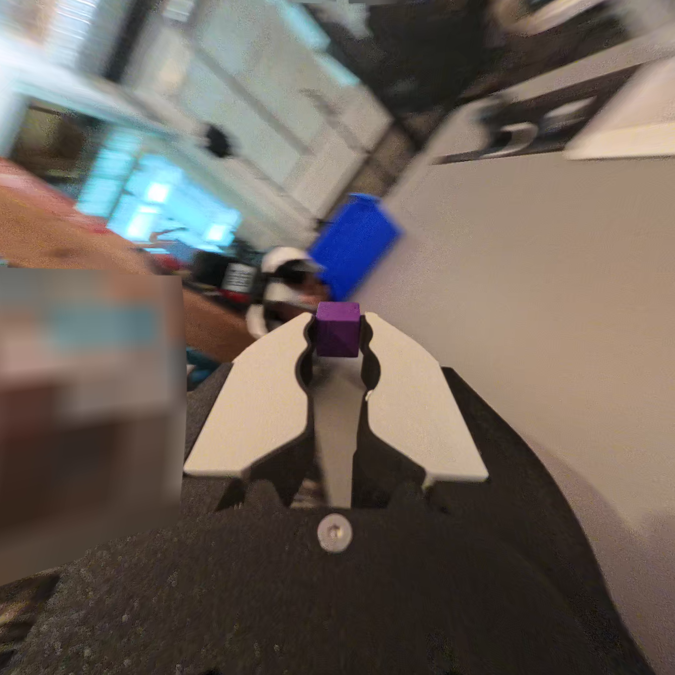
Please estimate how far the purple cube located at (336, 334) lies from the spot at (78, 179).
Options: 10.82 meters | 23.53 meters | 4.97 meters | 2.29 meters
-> 4.97 meters
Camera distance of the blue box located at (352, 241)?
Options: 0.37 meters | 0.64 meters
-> 0.64 meters
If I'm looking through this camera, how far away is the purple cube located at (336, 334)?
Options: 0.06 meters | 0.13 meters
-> 0.13 meters
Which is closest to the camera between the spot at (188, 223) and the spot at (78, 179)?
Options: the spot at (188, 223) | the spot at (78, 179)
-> the spot at (78, 179)
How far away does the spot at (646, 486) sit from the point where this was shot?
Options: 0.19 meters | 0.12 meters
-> 0.19 meters
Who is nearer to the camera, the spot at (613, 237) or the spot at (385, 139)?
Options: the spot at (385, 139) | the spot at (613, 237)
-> the spot at (613, 237)
